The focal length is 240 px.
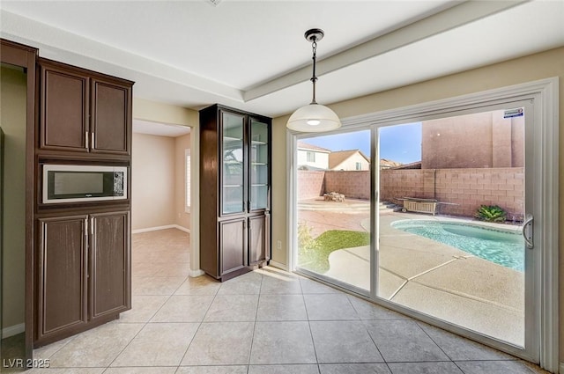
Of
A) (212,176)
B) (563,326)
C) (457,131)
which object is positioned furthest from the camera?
(212,176)

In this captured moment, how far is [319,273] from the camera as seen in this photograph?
3494 mm

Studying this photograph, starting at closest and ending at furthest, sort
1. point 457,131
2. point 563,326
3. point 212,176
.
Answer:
point 563,326 < point 457,131 < point 212,176

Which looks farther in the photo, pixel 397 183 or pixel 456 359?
pixel 397 183

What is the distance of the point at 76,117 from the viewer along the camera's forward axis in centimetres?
213

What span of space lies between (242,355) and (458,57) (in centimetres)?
301

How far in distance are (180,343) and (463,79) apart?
3.50m

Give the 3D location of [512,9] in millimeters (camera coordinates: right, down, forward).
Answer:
(1374, -1061, 1427)

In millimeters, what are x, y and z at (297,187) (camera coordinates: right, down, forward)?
(242, 0, 3756)

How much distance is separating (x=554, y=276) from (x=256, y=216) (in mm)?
3187

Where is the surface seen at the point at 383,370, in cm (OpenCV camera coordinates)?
(77, 139, 181)

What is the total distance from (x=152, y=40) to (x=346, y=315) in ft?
10.5

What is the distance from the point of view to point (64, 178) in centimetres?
210

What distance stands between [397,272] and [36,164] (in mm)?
3591

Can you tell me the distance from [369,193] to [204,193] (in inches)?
90.5

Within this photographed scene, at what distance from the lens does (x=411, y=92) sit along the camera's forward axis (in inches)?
99.3

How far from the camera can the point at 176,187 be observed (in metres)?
6.90

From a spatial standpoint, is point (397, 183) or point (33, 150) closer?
point (33, 150)

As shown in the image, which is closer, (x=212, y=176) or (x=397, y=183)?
(x=397, y=183)

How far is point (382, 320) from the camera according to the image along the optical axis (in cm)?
246

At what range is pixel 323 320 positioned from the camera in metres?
2.45

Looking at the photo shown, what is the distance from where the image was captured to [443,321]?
2338 mm

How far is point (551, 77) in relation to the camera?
5.98 ft
